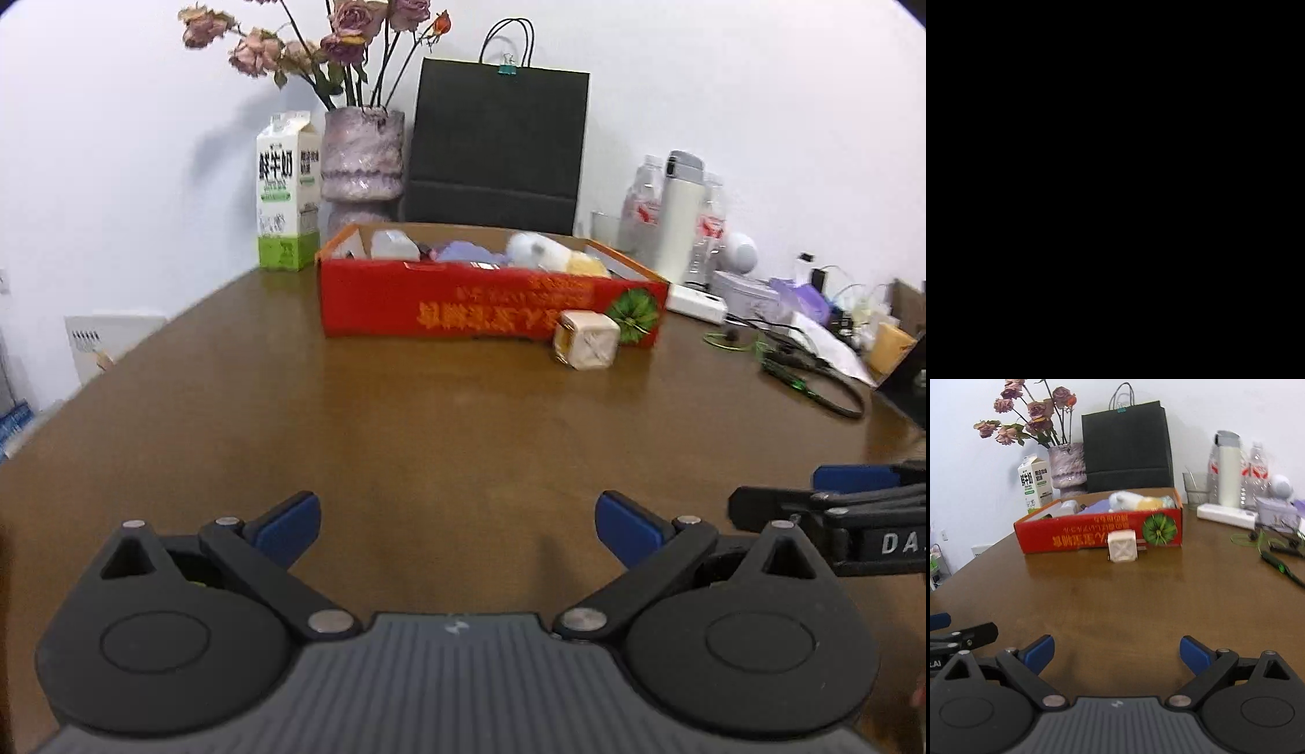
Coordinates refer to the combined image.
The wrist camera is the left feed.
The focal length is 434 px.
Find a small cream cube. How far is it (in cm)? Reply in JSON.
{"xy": [585, 340], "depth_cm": 34.1}
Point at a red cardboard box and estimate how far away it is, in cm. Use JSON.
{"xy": [453, 304], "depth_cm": 36.6}
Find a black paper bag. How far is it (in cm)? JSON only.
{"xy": [498, 145], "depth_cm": 55.4}
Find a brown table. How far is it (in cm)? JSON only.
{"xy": [405, 441], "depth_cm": 24.9}
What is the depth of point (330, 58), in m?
0.425
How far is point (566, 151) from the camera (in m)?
0.543
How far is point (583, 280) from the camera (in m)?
0.365
